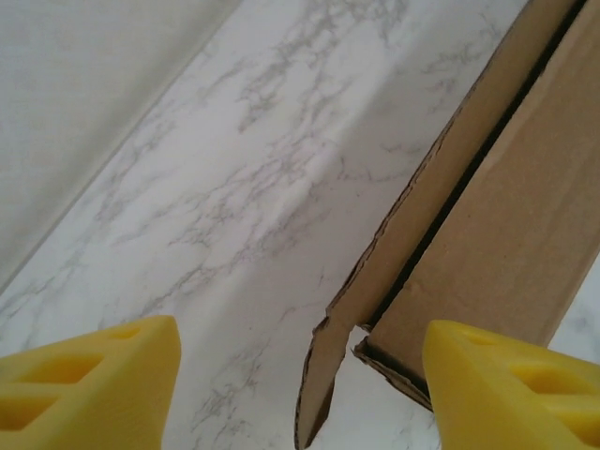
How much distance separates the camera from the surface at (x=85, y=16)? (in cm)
About 43.7 centimeters.
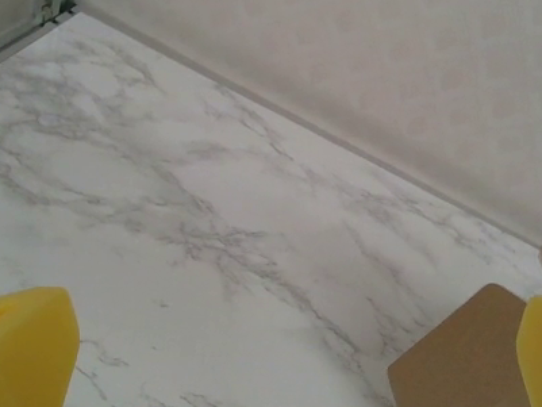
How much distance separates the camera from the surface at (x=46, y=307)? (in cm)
About 8.8 centimeters.
